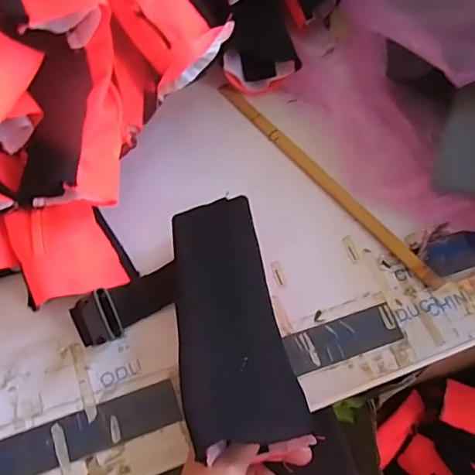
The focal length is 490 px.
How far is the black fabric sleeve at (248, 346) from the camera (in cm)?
42.6
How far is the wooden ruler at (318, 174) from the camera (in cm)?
55.2
